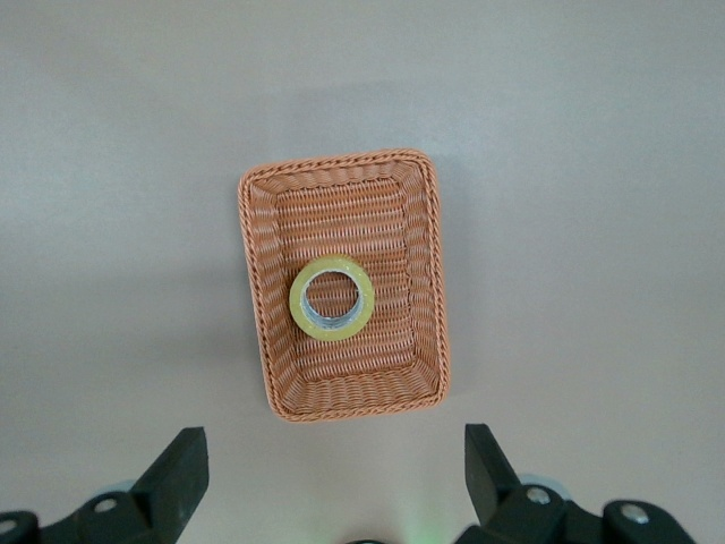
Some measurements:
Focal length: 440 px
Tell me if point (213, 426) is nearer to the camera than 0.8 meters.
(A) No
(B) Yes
(B) Yes
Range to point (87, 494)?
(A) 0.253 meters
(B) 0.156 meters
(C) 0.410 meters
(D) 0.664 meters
(D) 0.664 meters
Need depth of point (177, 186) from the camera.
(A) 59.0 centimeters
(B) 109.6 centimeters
(A) 59.0 centimeters
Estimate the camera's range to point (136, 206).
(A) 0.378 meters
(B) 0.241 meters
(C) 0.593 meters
(C) 0.593 meters
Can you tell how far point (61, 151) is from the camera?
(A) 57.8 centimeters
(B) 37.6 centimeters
(A) 57.8 centimeters
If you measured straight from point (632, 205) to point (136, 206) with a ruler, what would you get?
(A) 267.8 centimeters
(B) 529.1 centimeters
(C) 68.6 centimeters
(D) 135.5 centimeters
(C) 68.6 centimeters
